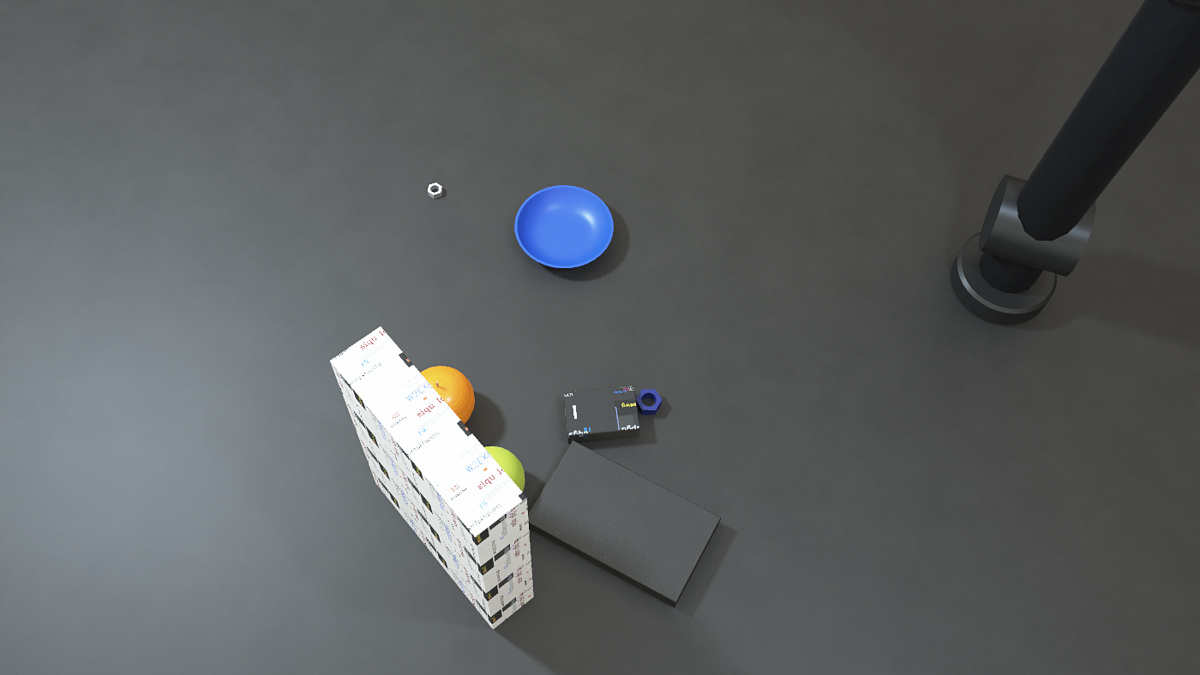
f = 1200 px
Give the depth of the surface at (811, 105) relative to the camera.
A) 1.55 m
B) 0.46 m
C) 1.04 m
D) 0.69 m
A

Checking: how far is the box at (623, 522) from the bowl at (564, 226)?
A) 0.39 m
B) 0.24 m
A

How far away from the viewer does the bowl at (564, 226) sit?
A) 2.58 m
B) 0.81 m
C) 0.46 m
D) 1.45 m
D

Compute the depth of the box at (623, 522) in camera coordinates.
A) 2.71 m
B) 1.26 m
B

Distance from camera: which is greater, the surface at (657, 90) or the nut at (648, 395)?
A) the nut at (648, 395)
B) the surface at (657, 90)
B

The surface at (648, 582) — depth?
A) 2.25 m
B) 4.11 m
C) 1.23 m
C

